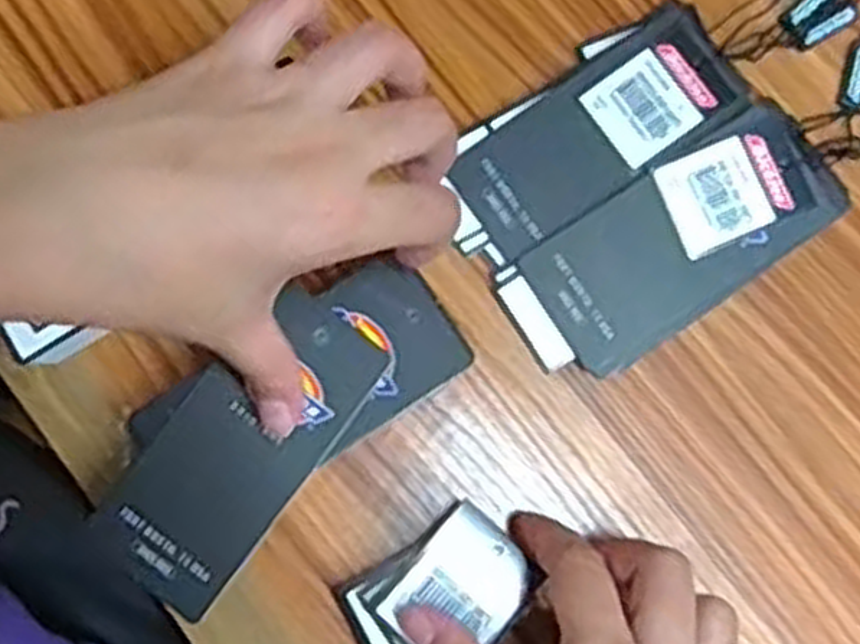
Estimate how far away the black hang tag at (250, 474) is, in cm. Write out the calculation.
Endpoints: (345, 305), (136, 578)
Physical size ≈ 11.4 cm
Apparent size = √((345 - 136)² + (578 - 305)²) = 344 px
Focal length ≈ 1070 px
Distance from the camera = focal length × physical size / apparent size = 1070 × 11.4 / 344 = 35.5 cm
